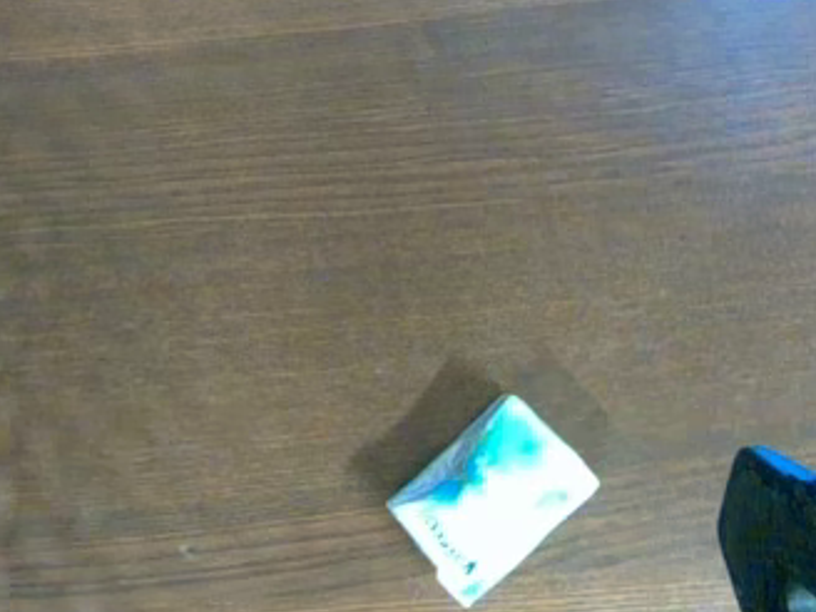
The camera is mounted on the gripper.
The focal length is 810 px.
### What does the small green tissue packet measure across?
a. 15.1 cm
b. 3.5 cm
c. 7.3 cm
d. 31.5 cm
c

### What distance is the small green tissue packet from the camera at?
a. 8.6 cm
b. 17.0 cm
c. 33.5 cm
c

